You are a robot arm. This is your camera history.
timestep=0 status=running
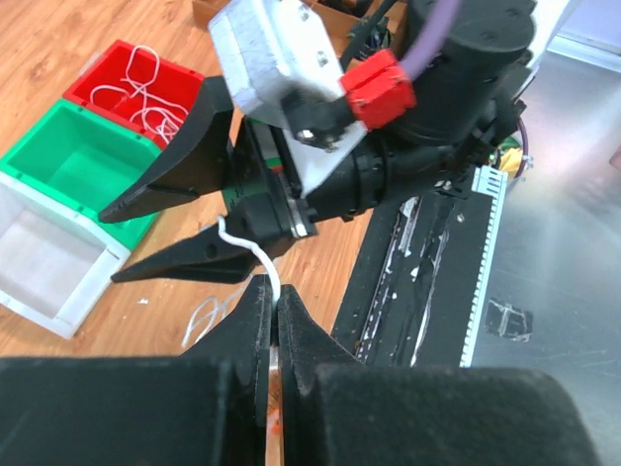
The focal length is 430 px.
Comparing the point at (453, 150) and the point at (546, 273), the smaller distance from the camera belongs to the point at (453, 150).
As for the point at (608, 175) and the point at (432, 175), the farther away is the point at (608, 175).
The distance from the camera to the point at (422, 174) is 9.8 inches.
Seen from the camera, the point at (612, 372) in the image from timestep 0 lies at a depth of 21.3 inches.
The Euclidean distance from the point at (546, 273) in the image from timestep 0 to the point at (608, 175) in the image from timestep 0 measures 8.2 inches.
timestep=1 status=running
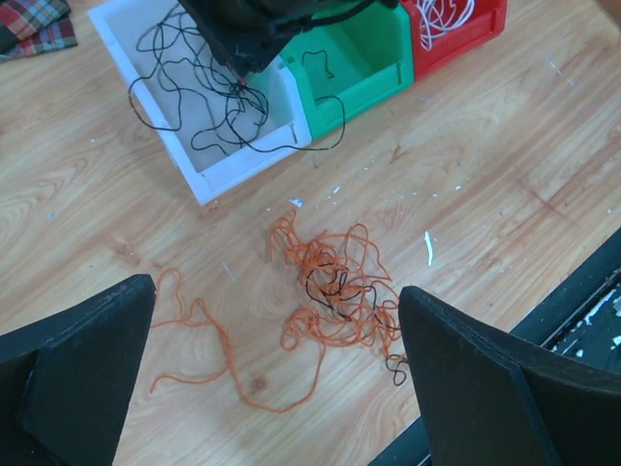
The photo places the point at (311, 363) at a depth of 15.3 inches.
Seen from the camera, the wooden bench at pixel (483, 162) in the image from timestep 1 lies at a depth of 18.0 inches.
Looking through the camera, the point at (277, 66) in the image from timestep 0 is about 5.4 inches away.
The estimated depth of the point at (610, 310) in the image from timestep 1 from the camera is 17.6 inches.
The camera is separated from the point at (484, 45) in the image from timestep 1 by 19.2 inches.
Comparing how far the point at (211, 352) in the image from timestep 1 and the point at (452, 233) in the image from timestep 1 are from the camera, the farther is the point at (452, 233) in the image from timestep 1.
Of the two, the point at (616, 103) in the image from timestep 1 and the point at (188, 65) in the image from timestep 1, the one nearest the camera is the point at (188, 65) in the image from timestep 1.
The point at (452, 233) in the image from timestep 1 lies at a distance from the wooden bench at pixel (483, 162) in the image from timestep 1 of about 3.4 inches.
